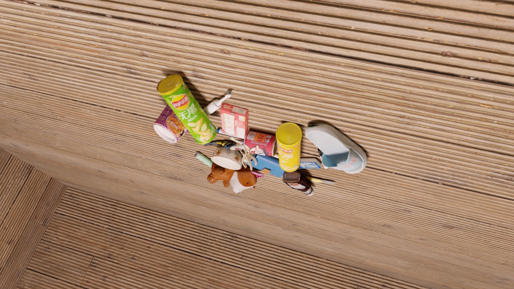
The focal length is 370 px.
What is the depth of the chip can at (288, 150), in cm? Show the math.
Opposite edges: (288, 122), (288, 172)
True size across the line of sight ~ 14.8 cm
Apparent size = 172 - 122 = 50 px
Depth = focal length * true size / apparent size = 370 * 14.8 / 50 = 109.5 cm
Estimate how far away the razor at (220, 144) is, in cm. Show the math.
Opposite edges: (204, 145), (236, 143)
True size across the line of sight ~ 11.4 cm
Apparent size = sqrt((236 - 204)**2 + (145 - 143)**2) = 32 px
Depth = focal length * true size / apparent size = 370 * 11.4 / 32 = 131.8 cm
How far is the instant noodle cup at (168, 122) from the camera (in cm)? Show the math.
Opposite edges: (159, 116), (181, 137)
True size across the line of sight ~ 9.1 cm
Apparent size = sqrt((181 - 159)**2 + (137 - 116)**2) = 30 px
Depth = focal length * true size / apparent size = 370 * 9.1 / 30 = 112.2 cm
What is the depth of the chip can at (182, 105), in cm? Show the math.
Opposite edges: (165, 77), (211, 141)
True size across the line of sight ~ 21.5 cm
Apparent size = sqrt((211 - 165)**2 + (141 - 77)**2) = 79 px
Depth = focal length * true size / apparent size = 370 * 21.5 / 79 = 100.7 cm
